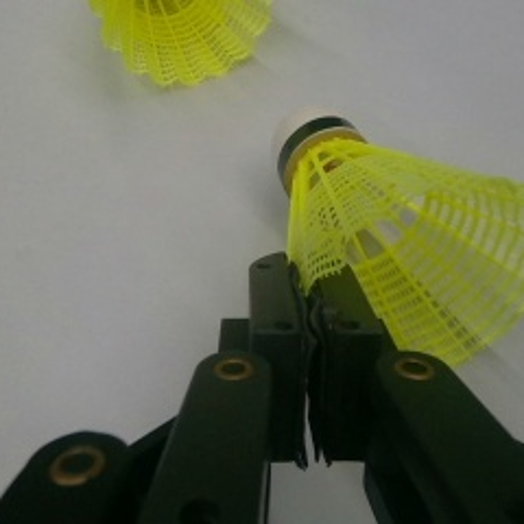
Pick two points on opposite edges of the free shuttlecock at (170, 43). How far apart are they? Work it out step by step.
True size ≈ 5.6 cm
Edge pixels: (105, 43), (256, 43)
Apparent size = 256 - 105 = 151 px
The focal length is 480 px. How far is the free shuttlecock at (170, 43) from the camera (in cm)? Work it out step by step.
Distance = focal length * true size / apparent size = 480 * 5.6 / 151 = 17.8 cm
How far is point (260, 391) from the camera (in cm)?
6.5
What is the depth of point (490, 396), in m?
0.118
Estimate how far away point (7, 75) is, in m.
0.187
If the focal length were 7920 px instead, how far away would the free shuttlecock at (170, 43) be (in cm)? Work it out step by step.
Distance = focal length * true size / apparent size = 7920 * 5.6 / 151 = 293.7 cm
